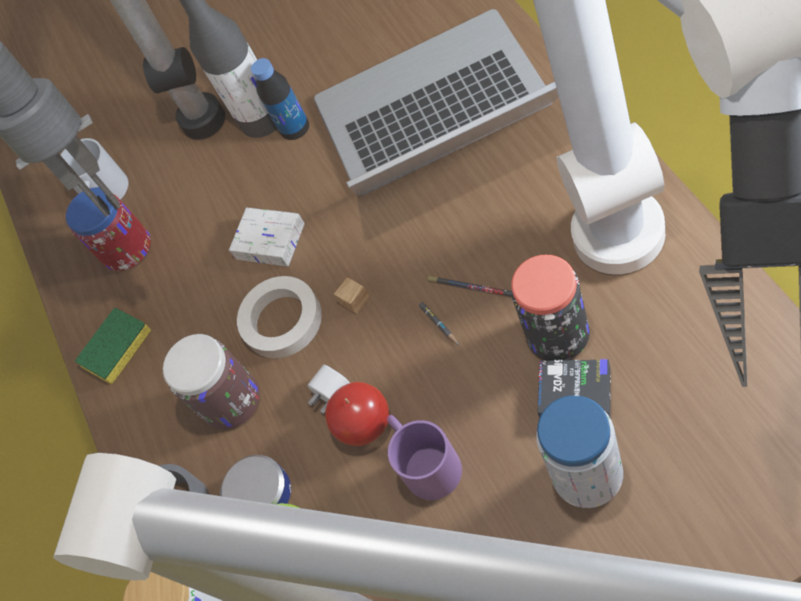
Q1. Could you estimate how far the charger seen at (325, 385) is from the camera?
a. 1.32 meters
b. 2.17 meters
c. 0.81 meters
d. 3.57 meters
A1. a.

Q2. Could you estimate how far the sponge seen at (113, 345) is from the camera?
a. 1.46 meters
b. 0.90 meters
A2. a.

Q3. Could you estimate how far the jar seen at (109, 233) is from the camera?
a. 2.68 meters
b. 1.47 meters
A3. b.

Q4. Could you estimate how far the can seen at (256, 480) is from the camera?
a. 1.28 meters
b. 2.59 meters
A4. a.

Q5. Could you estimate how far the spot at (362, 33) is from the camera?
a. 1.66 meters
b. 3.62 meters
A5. a.

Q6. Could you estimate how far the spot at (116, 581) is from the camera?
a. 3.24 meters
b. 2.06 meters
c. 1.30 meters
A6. b.

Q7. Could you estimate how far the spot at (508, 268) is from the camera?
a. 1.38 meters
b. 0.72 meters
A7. a.

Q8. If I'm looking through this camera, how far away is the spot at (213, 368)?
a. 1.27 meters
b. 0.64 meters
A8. a.

